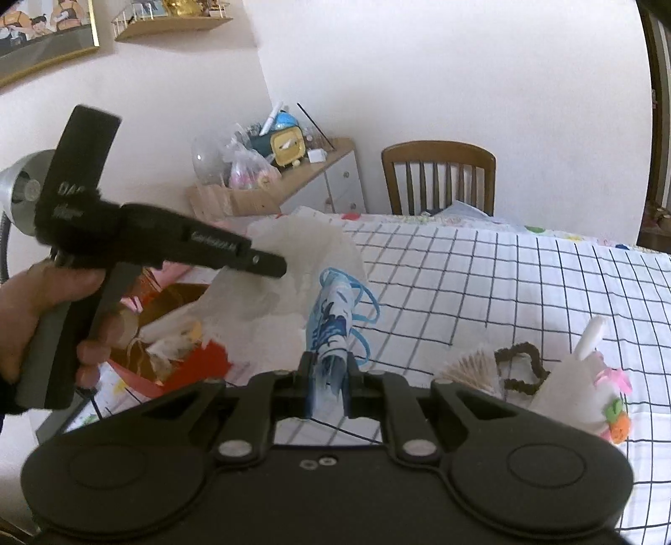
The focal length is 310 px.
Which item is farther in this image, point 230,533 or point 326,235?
point 326,235

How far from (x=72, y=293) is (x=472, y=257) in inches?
19.98

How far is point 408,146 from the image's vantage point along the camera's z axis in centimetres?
106.1

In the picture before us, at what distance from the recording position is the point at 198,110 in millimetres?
905

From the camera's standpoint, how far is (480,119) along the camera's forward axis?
0.943 m

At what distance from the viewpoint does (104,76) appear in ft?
1.839

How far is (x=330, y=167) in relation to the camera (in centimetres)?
105.2

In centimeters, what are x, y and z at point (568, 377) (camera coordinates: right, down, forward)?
(19.7, 7.5, 19.4)

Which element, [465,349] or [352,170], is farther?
[352,170]

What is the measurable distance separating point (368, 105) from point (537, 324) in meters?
1.092

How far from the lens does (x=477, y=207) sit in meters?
1.051

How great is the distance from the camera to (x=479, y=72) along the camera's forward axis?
2.721 feet

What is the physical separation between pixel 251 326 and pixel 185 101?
0.994 metres

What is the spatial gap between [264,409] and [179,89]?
113.0cm

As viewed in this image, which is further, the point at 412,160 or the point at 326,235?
the point at 412,160

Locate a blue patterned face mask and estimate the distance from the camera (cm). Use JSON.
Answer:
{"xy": [331, 323], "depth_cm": 13.3}

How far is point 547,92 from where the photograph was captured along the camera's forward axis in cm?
74.9

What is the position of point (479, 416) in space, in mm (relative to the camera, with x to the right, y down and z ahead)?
(40, 35, 72)
